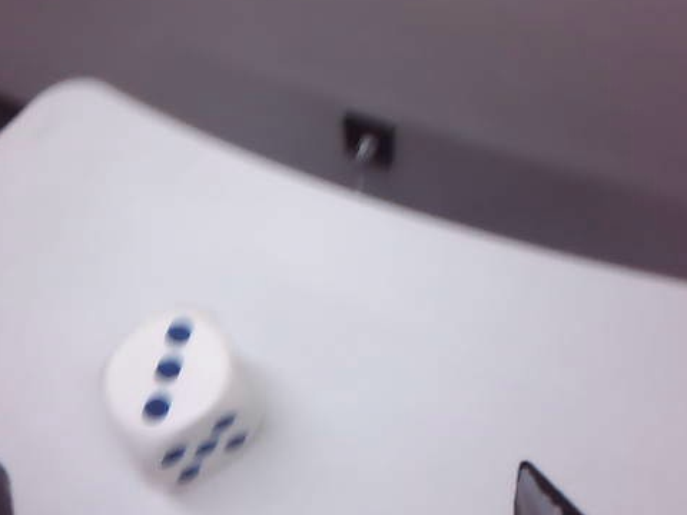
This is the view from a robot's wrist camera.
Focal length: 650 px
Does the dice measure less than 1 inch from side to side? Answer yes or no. no
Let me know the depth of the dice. about 15.4 inches
